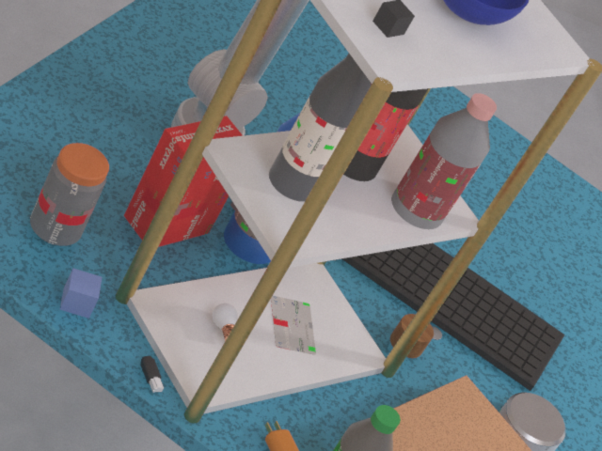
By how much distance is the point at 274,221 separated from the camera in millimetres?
1808

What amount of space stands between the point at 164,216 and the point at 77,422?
107.4cm

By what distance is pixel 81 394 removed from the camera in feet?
9.70

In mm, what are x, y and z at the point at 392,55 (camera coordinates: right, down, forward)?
(90, -167, 1644)

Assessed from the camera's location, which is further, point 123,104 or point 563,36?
point 123,104

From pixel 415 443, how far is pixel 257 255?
1.101ft

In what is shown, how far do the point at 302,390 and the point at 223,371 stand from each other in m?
0.19

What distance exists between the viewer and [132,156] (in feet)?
7.25

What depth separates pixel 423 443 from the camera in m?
1.99

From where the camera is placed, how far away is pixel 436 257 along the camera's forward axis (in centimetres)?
229.1

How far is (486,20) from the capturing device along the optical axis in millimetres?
1715

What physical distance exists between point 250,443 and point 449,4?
1.869ft

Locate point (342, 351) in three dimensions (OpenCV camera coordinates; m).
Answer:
(0.052, 0.158, 2.095)

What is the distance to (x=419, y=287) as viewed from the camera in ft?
7.34

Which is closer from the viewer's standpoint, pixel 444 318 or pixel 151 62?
pixel 444 318

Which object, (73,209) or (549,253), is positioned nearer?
(73,209)

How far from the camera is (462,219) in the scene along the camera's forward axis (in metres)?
1.94
